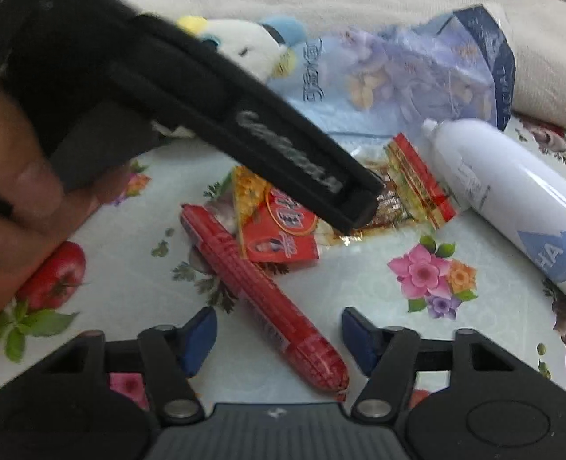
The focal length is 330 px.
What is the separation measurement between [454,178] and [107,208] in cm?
26.9

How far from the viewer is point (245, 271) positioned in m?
0.176

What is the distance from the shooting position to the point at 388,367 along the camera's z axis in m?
0.071

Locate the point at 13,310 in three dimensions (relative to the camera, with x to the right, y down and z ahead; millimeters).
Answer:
(-201, 59, 179)

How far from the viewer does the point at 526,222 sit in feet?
0.535

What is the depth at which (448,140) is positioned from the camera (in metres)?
0.205

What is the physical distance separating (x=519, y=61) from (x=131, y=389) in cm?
46.7

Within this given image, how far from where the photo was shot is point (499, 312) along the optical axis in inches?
6.37

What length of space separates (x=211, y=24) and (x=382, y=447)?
30.3cm

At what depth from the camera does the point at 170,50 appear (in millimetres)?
76

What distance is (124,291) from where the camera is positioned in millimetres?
191

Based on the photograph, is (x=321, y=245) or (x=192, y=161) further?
(x=192, y=161)

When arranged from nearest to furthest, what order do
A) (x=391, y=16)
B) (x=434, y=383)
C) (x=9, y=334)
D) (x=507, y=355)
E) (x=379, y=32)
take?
(x=507, y=355) → (x=434, y=383) → (x=9, y=334) → (x=379, y=32) → (x=391, y=16)

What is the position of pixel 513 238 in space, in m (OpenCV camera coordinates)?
(0.152, 0.005, 0.178)

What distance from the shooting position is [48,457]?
0.034m

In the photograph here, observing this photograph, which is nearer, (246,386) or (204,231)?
(246,386)

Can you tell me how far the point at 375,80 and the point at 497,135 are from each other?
0.365ft
